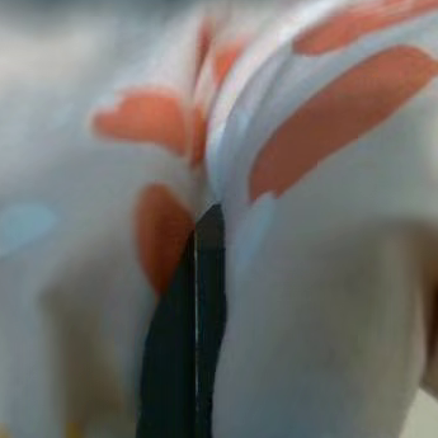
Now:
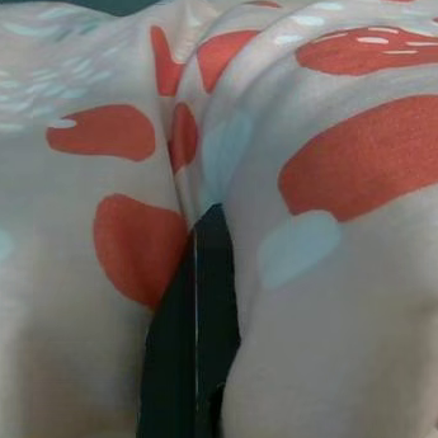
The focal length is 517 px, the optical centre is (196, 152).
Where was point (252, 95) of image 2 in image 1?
moved
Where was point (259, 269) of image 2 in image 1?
moved
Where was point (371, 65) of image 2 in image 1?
moved
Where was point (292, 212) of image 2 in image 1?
moved
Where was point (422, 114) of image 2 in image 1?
moved
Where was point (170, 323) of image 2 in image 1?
on the gripper
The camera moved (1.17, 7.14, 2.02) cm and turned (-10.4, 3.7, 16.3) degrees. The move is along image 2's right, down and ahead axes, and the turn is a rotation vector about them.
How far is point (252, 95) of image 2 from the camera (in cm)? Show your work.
Same point in image 1: it moved, so can't triangulate
Depth by eye ~ 10.9 cm
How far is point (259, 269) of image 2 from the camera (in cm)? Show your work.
Same point in image 1: it moved, so can't triangulate
Depth by eye ~ 7.0 cm
